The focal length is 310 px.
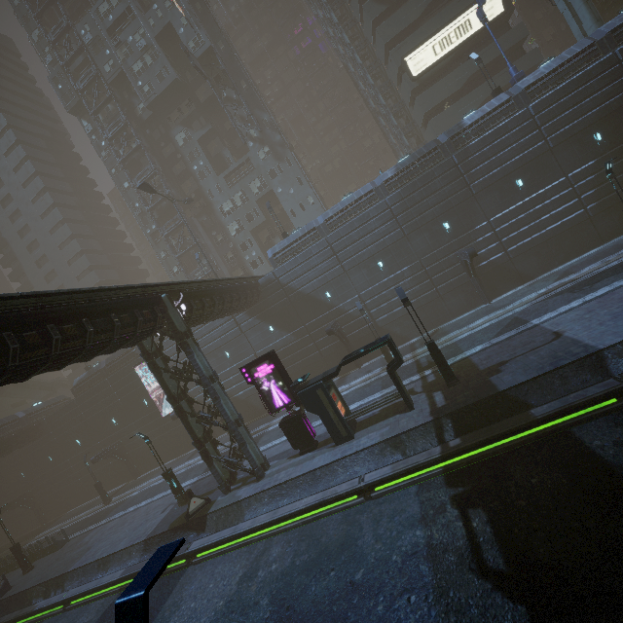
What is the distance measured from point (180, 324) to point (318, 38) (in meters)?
70.8

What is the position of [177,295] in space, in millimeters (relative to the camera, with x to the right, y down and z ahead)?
(-8762, -1051, 20391)

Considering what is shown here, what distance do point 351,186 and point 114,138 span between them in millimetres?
40877

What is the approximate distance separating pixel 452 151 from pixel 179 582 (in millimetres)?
33120

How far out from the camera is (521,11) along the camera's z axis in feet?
150

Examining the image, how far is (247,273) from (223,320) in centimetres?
1557

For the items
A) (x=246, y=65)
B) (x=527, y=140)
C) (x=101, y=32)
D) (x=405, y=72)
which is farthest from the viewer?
(x=246, y=65)

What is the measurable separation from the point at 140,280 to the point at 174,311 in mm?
51151

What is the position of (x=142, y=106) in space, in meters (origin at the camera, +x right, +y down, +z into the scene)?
(-23.96, -29.07, 44.19)

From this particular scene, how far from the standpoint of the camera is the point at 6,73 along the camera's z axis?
56.7 meters

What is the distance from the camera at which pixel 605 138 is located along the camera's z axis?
2286cm

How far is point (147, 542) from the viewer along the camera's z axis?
18625mm

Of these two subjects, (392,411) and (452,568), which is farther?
(392,411)

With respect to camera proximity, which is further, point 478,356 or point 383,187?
point 383,187

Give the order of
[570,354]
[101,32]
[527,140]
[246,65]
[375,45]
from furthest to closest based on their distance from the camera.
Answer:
[246,65]
[101,32]
[375,45]
[527,140]
[570,354]

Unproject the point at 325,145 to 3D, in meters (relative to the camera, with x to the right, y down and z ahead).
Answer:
(2.92, -34.33, 64.44)

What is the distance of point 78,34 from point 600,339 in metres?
67.3

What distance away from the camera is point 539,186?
24188 millimetres

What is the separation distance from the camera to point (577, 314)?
15.6m

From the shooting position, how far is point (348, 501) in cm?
1316

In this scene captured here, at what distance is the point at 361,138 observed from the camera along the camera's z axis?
2430 inches

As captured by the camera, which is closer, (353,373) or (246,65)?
(353,373)

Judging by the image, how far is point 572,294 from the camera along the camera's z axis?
1820 centimetres
